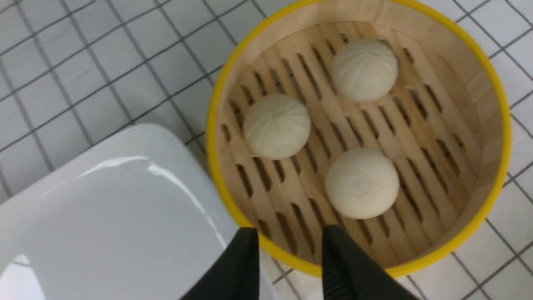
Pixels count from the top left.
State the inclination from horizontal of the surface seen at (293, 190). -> around 3°
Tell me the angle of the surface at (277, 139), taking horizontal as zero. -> around 39°
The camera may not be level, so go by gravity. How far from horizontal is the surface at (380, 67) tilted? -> around 26°
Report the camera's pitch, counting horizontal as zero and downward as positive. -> around 71°
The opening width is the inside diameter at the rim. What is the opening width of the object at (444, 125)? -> around 21 cm
